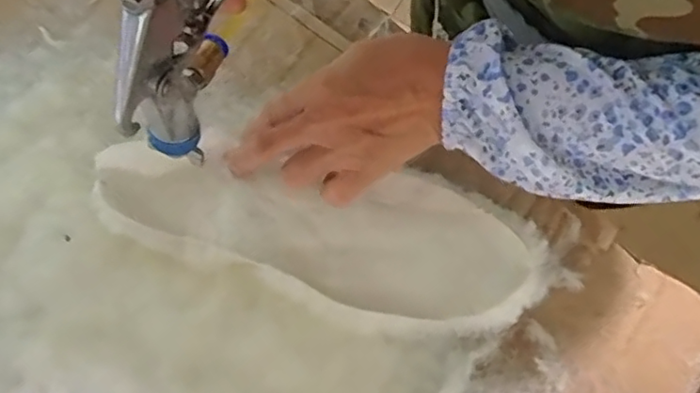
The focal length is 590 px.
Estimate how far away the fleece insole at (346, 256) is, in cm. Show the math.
Edges: (94, 187), (548, 287)
True size ~ 29.7 cm
Size in pixels = sqrt((548 - 94)**2 + (287 - 187)**2) = 465 px
Depth = focal length * true size / size in pixels = 590 * 29.7 / 465 = 37.7 cm
